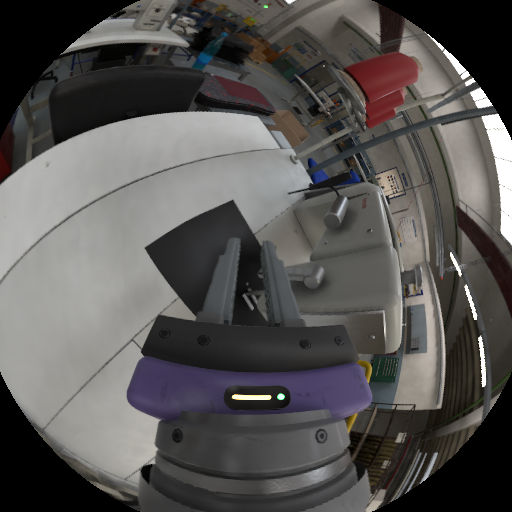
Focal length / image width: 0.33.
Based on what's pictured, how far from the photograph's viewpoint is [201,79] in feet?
0.737

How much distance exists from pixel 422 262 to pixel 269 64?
12.138 metres

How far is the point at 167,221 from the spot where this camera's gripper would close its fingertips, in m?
0.158

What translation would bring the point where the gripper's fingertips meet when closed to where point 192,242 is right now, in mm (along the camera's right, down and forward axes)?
(-98, -13, 93)

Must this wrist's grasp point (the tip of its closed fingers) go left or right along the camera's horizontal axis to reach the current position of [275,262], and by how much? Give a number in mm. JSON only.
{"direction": "right", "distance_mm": 20}

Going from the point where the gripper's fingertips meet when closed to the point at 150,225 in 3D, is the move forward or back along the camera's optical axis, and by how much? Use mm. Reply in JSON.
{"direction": "forward", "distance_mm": 50}

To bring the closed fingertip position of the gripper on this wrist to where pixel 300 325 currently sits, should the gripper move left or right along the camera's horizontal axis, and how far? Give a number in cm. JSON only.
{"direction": "right", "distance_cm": 2.6}

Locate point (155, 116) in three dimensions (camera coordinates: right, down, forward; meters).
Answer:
(-0.217, -0.301, 0.231)

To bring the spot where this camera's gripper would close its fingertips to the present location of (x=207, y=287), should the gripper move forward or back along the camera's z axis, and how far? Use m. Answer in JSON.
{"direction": "forward", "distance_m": 0.097}

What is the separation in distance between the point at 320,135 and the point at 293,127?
12.310ft

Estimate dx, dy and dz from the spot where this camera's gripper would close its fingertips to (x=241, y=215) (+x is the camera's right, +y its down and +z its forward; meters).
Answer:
(-0.025, -0.075, 0.175)

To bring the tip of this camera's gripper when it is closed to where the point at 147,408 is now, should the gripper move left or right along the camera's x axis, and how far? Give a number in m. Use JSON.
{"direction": "left", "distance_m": 0.025}

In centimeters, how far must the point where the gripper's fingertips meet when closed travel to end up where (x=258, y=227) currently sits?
21.0

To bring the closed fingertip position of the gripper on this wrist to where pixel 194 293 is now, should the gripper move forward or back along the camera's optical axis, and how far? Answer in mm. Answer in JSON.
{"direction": "forward", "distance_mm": 80}

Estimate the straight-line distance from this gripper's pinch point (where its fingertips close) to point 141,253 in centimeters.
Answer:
16.2

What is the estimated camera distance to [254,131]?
17.59 inches

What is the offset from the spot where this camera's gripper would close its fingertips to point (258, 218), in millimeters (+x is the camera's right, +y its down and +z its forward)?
(11, -76, 208)

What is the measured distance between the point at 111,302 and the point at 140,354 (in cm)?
8.2

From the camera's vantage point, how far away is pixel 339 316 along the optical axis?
128 mm

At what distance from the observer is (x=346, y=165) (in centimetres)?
579.2
